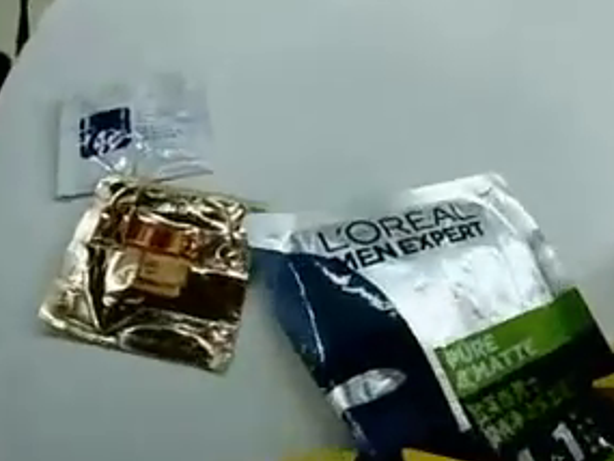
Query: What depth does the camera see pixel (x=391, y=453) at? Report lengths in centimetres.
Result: About 11.8 centimetres
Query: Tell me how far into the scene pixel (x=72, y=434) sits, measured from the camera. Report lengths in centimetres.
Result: About 11.0 centimetres
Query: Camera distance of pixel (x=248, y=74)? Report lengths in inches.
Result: About 8.2 inches
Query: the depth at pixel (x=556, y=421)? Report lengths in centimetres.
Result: About 12.3 centimetres
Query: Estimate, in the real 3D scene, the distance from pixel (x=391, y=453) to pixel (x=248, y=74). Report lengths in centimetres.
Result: About 17.3 centimetres
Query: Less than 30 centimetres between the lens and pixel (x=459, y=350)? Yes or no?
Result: Yes
